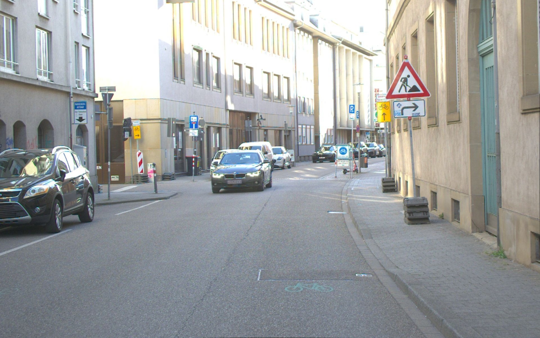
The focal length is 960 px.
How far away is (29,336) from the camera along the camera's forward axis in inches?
315

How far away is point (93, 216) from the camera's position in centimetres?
2137

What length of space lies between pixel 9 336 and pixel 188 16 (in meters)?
43.8

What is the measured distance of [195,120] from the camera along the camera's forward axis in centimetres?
4639

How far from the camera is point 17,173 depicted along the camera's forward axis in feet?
68.3

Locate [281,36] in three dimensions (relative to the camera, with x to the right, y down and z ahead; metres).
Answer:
(1.03, -9.98, 75.10)

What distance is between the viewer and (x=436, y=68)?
20.1 meters

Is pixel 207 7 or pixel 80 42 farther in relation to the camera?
pixel 207 7

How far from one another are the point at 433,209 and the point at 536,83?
10159mm

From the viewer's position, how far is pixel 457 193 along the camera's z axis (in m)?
17.3

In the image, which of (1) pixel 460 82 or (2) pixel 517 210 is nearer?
(2) pixel 517 210

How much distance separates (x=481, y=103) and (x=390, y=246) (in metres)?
2.62

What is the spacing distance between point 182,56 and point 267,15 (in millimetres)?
22230

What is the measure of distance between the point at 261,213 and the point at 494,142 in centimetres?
847

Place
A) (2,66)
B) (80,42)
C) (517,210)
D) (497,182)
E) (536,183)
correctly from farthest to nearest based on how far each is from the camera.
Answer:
(80,42), (2,66), (497,182), (517,210), (536,183)

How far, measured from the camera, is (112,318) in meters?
8.68

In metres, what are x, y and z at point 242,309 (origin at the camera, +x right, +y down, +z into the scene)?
(-0.24, 1.36, 9.21)

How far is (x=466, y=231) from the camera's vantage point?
51.8ft

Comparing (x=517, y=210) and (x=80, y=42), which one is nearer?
(x=517, y=210)

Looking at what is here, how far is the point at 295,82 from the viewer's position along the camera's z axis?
79.1 meters

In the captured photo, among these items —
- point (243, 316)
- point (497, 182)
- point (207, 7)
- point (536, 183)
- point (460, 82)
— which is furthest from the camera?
point (207, 7)

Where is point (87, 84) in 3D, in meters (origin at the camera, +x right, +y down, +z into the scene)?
(-6.28, -2.81, 33.55)

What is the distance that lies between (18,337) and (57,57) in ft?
75.4
